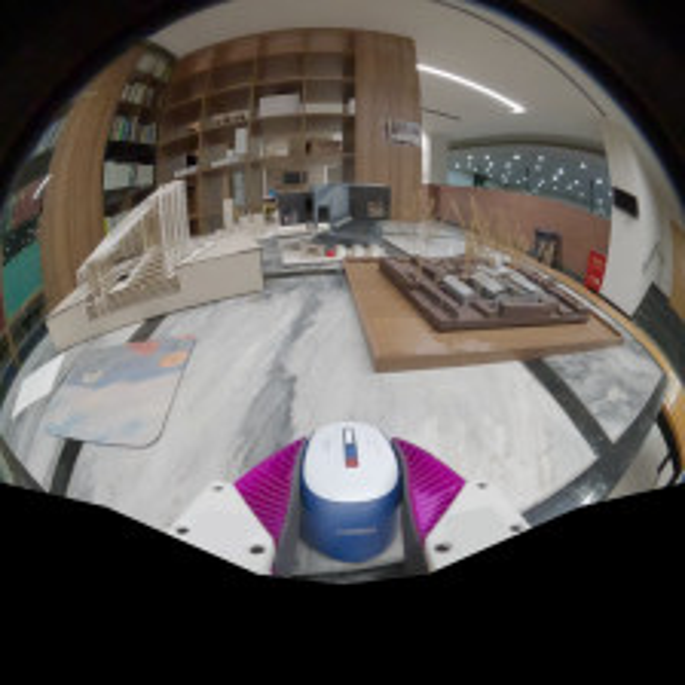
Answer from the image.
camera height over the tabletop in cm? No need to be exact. 18 centimeters
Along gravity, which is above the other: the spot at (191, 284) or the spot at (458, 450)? the spot at (191, 284)
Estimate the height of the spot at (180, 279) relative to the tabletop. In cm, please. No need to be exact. 6 centimeters
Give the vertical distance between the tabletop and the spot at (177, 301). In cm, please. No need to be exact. 2 centimeters
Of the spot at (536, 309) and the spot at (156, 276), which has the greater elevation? the spot at (156, 276)
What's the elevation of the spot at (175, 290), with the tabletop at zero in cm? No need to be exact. 4 centimeters
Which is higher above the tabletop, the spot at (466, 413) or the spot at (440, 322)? the spot at (440, 322)
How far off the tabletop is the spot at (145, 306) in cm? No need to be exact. 3 centimeters
